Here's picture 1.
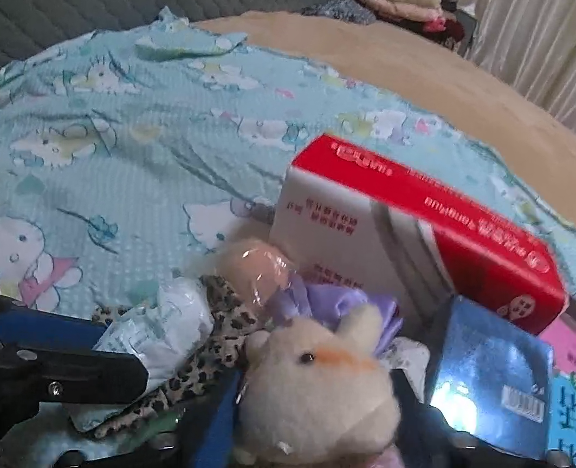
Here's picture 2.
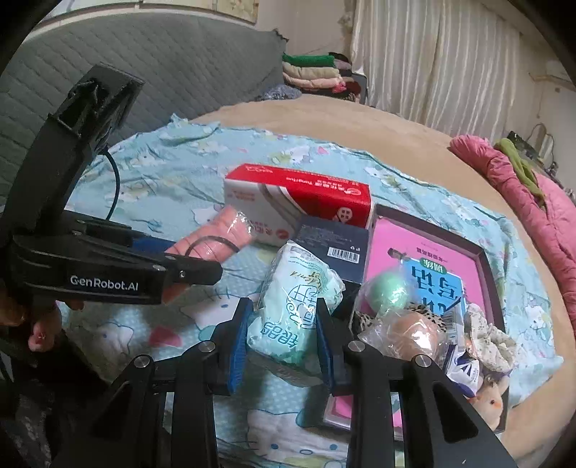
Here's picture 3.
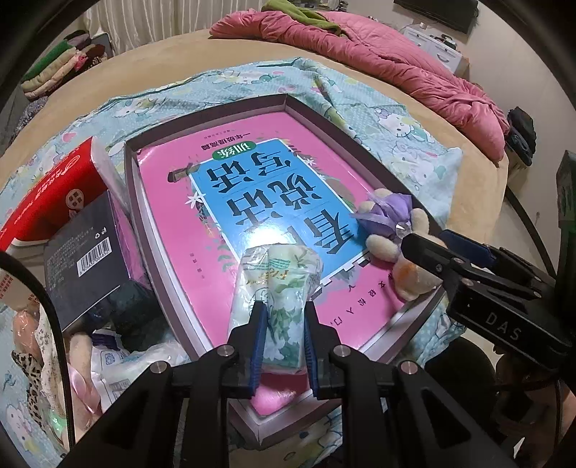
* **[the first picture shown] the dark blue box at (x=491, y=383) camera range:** 0.120 meters
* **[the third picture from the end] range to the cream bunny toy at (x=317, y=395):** 0.089 meters
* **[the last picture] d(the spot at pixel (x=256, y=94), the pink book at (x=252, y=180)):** 0.227 meters
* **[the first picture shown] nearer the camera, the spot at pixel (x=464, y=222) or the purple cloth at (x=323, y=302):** The purple cloth at (x=323, y=302)
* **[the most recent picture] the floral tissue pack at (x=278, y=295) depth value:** 0.122 meters
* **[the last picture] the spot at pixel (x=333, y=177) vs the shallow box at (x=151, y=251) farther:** The spot at pixel (x=333, y=177)
